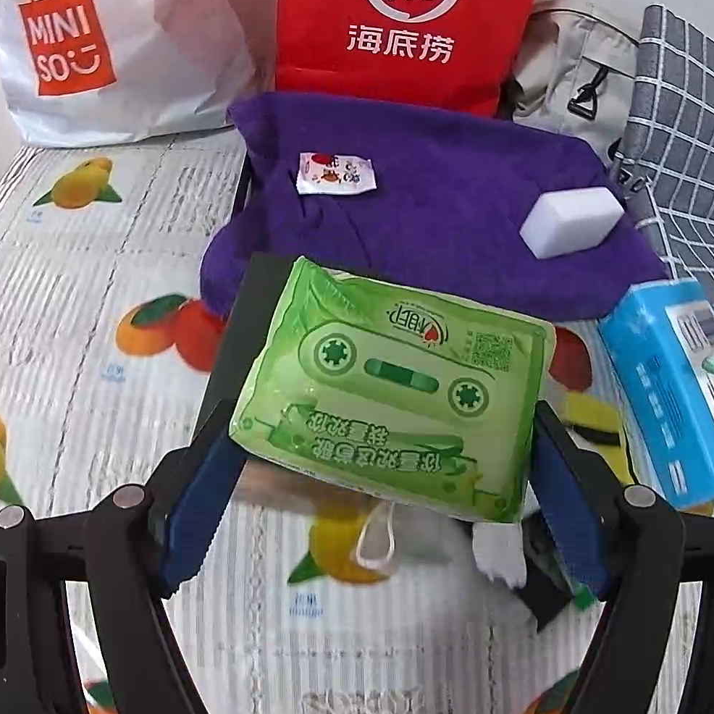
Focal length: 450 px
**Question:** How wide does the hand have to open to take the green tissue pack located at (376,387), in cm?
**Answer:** 6.7

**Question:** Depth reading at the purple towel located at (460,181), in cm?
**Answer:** 38.5

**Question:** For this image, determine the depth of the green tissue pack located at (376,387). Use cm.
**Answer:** 9.9

